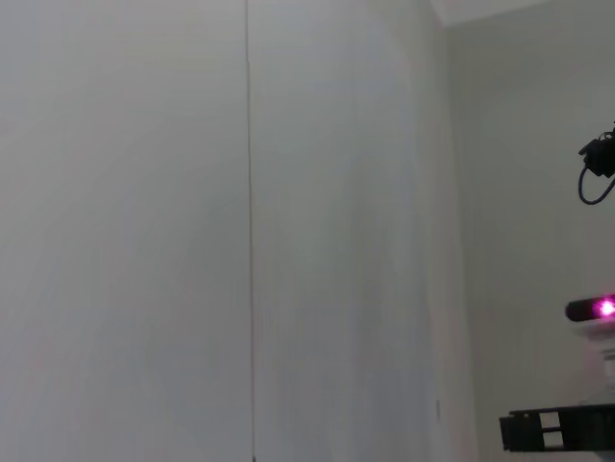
the depth at the spot at pixel column 499, row 331 (inches)? A rough figure will do. Number only. 61
Can you measure the spot at pixel column 499, row 331 to the spot at pixel column 382, row 262 (inches)? A rough figure will do. Number only. 25
How far away from the viewer does the spot at pixel column 110, row 199 sit (inches)? A rough figure will do. Number only. 20
Say the depth of the spot at pixel column 382, row 262. In inches, please. A rough figure will do. Number only. 43
